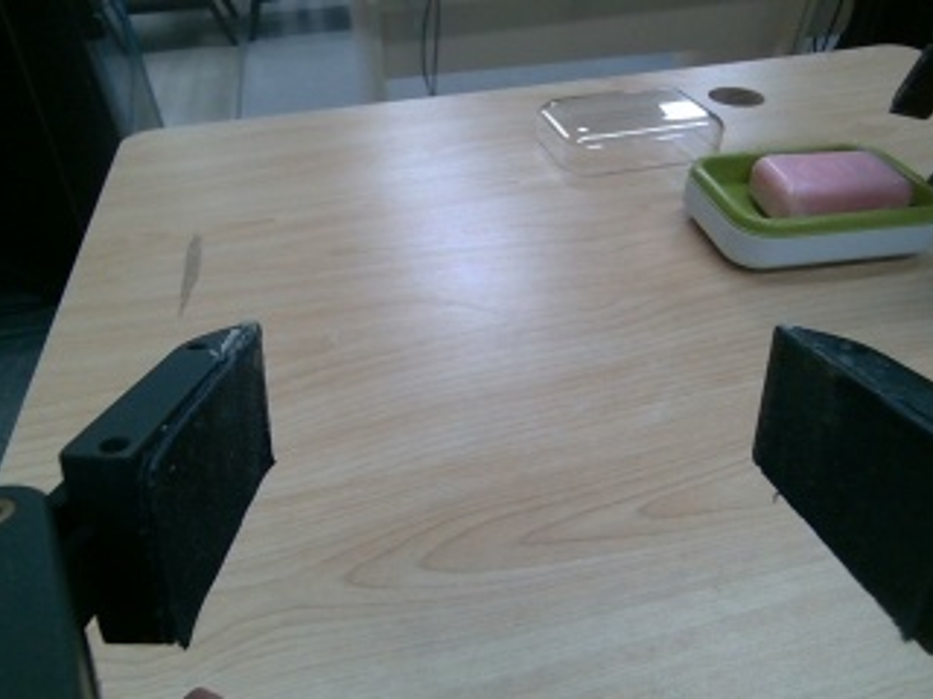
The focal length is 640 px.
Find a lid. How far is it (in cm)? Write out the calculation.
Pixel: (610, 132)
Edge pixels: (541, 140), (718, 120)
Span in the image = √((718 - 541)² + (140 - 120)²) = 178 px
Physical span ≈ 13.3 cm
Distance = focal length · physical span / span in the image = 640 · 13.3 / 178 = 47.8 cm
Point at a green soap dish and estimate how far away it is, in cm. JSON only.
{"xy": [759, 240], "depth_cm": 35.3}
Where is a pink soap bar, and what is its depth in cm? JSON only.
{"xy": [832, 182], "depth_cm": 36.9}
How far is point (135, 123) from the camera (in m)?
1.637
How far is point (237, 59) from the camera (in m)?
2.879
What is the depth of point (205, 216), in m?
0.446
